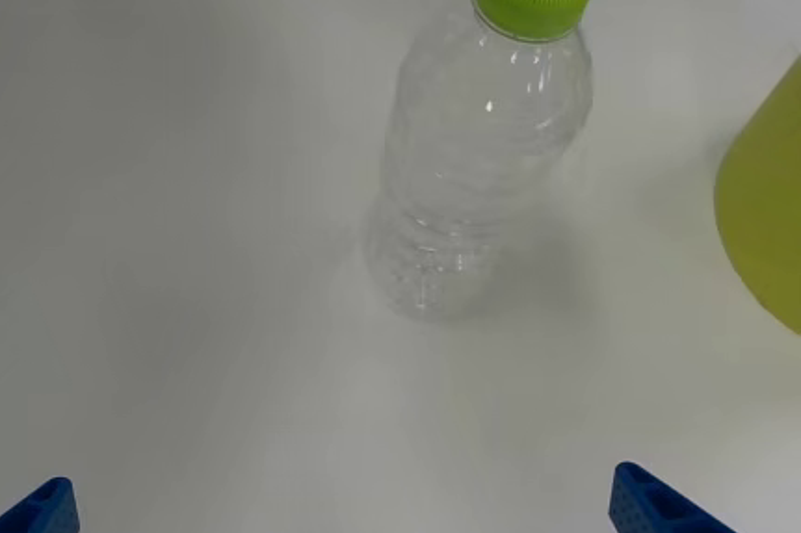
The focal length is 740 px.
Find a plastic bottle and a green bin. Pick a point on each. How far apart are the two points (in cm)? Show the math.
Plastic bottle: pixel (476, 147), depth ≈ 22.9 cm
Green bin: pixel (770, 210), depth ≈ 35.7 cm
Difference in the image plane ≈ 16.8 cm
Depth difference = 35.7 − 22.9 = 12.8 cm
Straight-line distance = √(difference in the image plane² + depth difference²) = √(16.8² + 12.8²) = 21.1 cm
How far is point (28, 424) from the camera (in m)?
0.33
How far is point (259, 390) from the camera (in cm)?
34.9
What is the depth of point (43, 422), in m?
0.33
